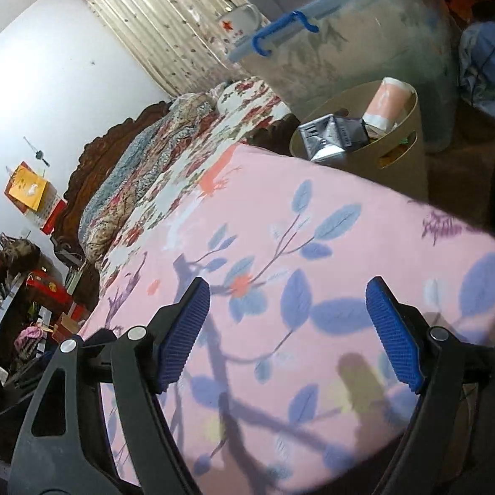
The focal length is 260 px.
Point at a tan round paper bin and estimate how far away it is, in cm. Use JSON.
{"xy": [405, 146], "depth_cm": 31.7}
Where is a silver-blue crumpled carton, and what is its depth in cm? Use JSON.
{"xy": [329, 136], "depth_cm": 27.7}
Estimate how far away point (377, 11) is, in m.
0.297
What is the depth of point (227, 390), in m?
0.170
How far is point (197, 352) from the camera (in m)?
0.216
